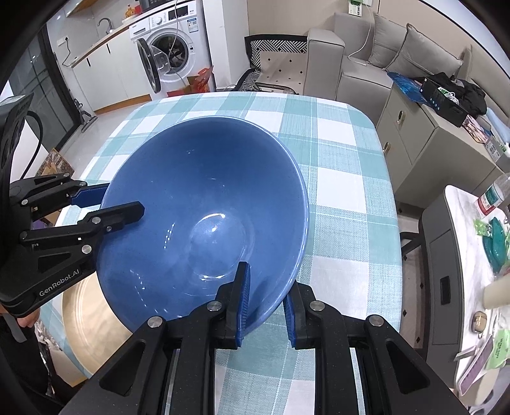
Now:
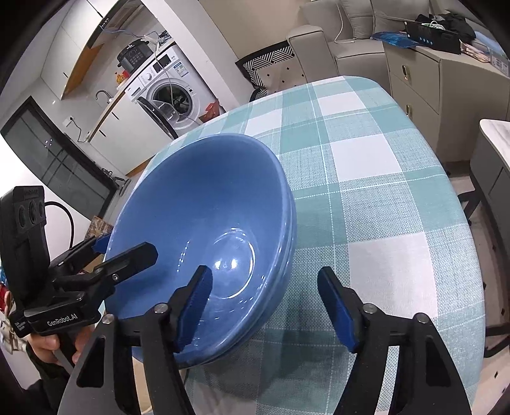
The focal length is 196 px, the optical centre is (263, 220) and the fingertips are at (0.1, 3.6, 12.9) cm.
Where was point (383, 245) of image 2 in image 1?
[337, 263]
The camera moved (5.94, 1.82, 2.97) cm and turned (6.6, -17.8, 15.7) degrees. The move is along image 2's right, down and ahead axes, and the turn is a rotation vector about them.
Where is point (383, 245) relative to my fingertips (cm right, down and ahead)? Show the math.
Match in image 1: (337, 263)
Lens distortion: too large to triangulate
Estimated depth ≈ 13.9 cm
Right of the camera ≈ 9.9 cm
Down from the camera ≈ 2.0 cm
Offset = (right, down, depth) − fingertips = (9.9, 2.0, 13.9) − (0.1, 3.6, 12.9) = (9.8, -1.6, 1.0) cm
Between the fingers? no
